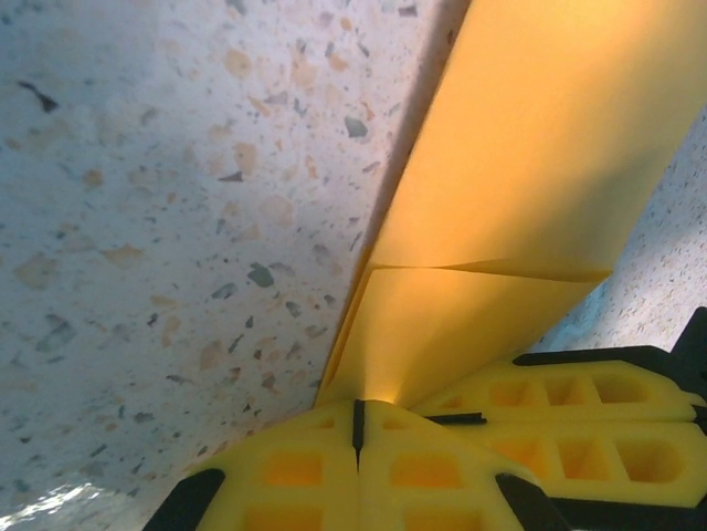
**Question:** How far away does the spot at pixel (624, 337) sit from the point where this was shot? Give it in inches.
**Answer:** Looks like 7 in.

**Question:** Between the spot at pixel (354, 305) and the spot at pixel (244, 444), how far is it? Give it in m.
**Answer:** About 0.03 m.

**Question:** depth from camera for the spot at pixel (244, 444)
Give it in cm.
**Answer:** 7 cm or so.

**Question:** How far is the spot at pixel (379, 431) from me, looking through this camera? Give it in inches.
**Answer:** 3 in from the camera.

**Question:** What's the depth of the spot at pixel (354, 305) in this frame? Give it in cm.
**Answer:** It's roughly 8 cm from the lens.

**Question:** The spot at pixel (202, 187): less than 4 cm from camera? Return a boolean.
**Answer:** False

